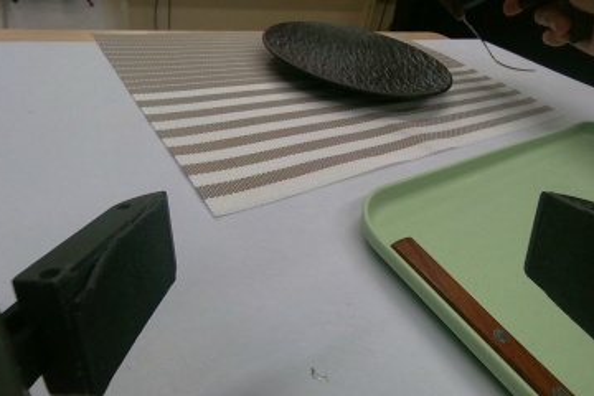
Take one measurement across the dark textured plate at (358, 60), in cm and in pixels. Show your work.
Actual size ~ 20.3 cm
Edges: (262, 36), (451, 83)
Size in the image = sqrt((451 - 262)**2 + (83 - 36)**2) = 195 px
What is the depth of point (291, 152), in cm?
25.4
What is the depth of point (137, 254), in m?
0.074
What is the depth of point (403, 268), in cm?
17.1
